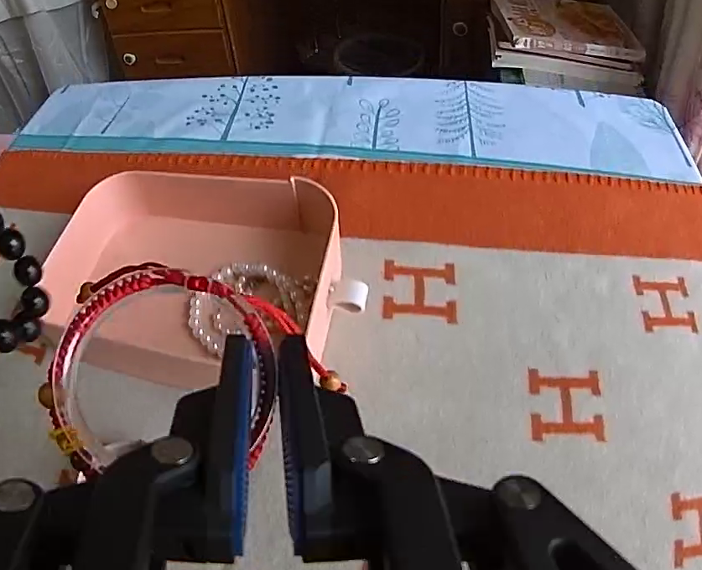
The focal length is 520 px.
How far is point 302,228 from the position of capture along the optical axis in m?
0.34

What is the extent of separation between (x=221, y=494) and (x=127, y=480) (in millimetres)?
14

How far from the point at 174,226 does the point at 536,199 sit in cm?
26.6

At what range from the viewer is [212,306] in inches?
12.24

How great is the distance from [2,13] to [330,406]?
1.38 metres

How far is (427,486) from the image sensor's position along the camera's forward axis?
0.230ft

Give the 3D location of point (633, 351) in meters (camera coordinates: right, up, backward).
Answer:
(0.179, -0.046, -0.287)

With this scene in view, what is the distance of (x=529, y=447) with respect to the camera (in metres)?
0.26

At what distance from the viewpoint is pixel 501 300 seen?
31.3cm

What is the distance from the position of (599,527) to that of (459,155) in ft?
0.94

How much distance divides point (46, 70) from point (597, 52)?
124.1cm

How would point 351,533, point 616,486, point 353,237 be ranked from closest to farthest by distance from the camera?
point 351,533 < point 616,486 < point 353,237

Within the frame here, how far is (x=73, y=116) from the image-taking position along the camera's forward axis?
0.45 m

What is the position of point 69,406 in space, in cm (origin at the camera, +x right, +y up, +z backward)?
(-7.4, -3.5, -12.1)

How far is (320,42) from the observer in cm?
129.3

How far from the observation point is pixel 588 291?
31.4cm

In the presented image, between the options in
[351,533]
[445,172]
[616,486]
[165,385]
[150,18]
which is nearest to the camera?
[351,533]

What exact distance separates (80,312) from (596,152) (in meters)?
0.40

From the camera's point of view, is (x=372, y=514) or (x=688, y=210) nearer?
(x=372, y=514)

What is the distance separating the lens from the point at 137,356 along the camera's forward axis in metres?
0.26

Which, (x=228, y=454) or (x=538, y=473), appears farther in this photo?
(x=538, y=473)

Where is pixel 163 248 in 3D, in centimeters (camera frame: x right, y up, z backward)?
(-13.1, 2.4, -34.3)

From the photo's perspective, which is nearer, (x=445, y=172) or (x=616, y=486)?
(x=616, y=486)
